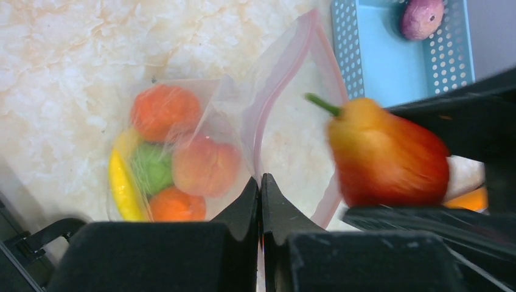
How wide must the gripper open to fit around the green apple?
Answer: 4.8 centimetres
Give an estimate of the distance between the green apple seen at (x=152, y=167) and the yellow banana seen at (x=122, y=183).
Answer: 4.0 centimetres
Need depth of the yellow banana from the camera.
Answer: 31.4 centimetres
